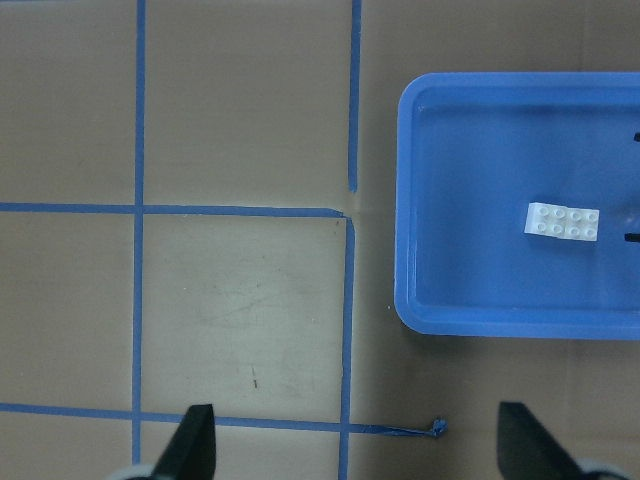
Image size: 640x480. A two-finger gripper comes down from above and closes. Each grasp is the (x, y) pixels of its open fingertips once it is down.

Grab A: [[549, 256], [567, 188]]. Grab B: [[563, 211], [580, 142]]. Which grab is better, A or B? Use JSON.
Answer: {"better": "A", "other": "finger_hits_object"}

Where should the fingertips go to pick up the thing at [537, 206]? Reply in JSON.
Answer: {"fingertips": [[555, 247], [562, 197]]}

